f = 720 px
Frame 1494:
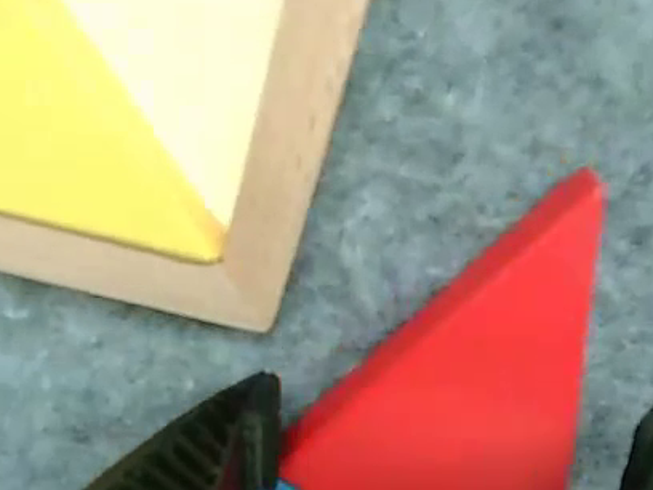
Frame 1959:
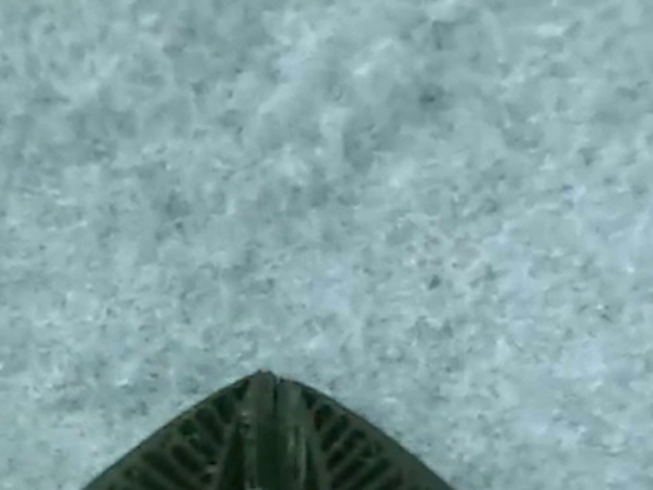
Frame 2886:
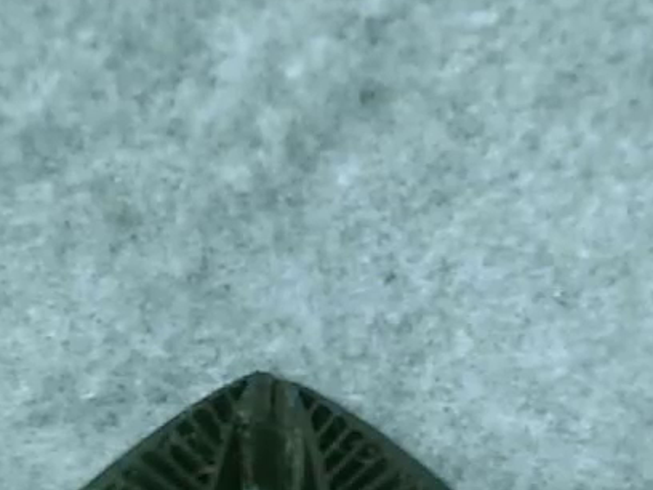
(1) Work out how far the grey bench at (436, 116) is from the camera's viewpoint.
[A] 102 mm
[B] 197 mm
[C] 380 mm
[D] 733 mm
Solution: A
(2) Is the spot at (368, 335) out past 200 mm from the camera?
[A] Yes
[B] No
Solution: B
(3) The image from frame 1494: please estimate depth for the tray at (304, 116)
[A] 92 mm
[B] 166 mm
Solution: A
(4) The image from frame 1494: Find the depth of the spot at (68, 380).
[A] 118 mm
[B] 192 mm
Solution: A
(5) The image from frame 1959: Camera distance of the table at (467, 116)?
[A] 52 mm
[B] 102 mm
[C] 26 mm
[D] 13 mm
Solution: B
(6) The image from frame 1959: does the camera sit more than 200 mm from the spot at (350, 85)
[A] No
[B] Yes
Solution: A
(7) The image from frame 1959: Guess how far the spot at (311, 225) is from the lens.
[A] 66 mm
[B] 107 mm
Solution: B
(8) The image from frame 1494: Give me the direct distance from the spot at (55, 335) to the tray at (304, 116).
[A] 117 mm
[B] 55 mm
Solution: B
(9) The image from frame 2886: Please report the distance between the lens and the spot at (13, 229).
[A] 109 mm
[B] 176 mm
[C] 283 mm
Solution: A
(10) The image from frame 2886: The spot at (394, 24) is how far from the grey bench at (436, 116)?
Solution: 14 mm
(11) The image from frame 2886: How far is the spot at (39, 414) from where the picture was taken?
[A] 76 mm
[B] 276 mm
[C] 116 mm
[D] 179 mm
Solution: C
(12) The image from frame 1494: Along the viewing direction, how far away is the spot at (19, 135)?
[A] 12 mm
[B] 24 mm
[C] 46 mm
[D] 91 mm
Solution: D
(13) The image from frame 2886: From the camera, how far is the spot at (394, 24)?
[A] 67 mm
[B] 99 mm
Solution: B
